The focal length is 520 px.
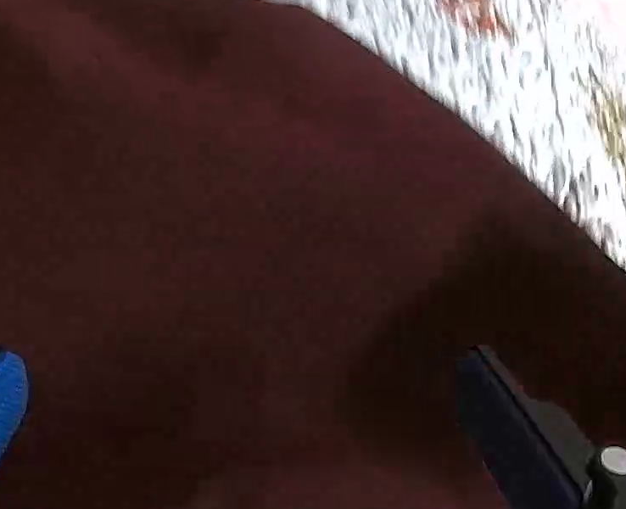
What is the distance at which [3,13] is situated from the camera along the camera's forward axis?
0.494 feet

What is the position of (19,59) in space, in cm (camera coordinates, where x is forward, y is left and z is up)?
(14.8, 10.0, 6.6)

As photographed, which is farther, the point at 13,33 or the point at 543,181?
the point at 543,181

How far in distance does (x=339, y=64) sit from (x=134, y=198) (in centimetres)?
11.6

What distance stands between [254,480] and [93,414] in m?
0.050

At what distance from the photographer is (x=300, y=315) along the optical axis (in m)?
0.172

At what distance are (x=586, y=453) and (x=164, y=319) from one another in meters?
0.117

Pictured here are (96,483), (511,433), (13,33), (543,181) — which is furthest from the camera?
(543,181)

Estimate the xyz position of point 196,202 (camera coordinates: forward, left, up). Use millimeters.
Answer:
(166, 38, 17)

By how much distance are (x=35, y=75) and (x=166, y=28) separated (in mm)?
60

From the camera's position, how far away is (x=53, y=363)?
5.00 inches

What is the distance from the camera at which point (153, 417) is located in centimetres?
13.6

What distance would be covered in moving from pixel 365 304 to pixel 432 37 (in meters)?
0.207

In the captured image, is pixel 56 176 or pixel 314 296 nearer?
pixel 56 176

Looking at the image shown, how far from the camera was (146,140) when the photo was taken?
16.2cm

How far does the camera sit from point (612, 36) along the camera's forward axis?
0.568 m

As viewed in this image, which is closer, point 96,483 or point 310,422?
point 96,483

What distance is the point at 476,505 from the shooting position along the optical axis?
0.563ft

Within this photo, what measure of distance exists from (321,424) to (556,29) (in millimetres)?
461

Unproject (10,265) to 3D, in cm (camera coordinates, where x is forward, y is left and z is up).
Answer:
(12.9, 8.5, -0.4)

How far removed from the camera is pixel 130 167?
0.157m

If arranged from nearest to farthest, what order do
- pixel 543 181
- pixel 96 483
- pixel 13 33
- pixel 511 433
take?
pixel 511 433
pixel 96 483
pixel 13 33
pixel 543 181

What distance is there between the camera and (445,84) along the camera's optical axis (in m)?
0.289
